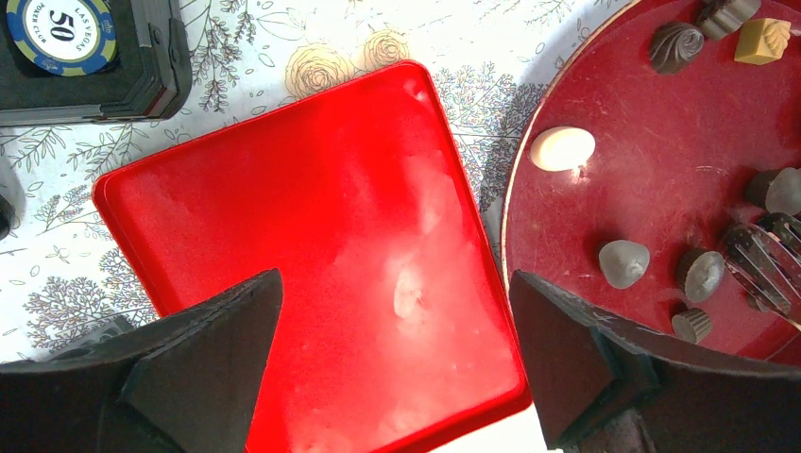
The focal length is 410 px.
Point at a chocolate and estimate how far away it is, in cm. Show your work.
Pixel: (676, 41)
Edge pixels: (657, 29), (690, 62)
Apparent span = sqrt((690 - 657)^2 + (62 - 29)^2) = 47 px
True span ≈ 2.8 cm
Depth = focal length * true span / apparent span = 410 * 2.8 / 47 = 24.4 cm
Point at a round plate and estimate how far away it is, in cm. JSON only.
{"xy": [693, 127], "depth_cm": 26.6}
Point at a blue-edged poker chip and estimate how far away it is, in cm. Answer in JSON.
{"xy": [62, 30], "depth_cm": 17.0}
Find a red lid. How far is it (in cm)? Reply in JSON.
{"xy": [318, 192], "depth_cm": 24.5}
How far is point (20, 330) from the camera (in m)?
0.240
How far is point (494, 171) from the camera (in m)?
0.257
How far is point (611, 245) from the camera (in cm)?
25.6
